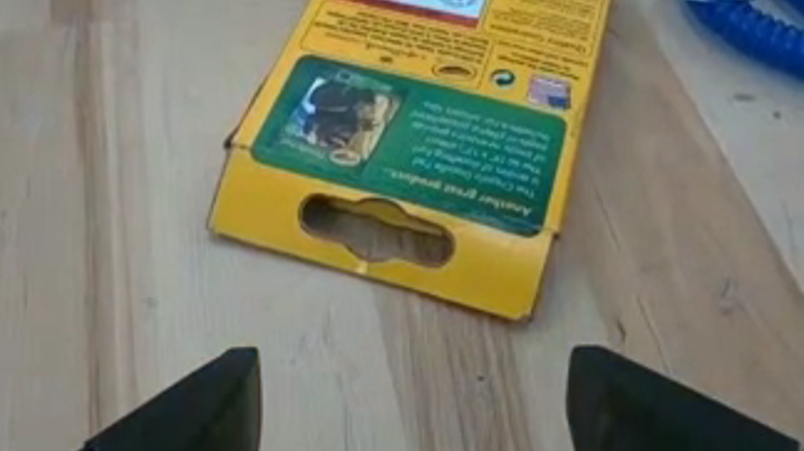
fingertips—the flat yellow-and-green crayon box at (420, 117) distance? I need it in mm. Tell me briefly.

approx 79 millimeters

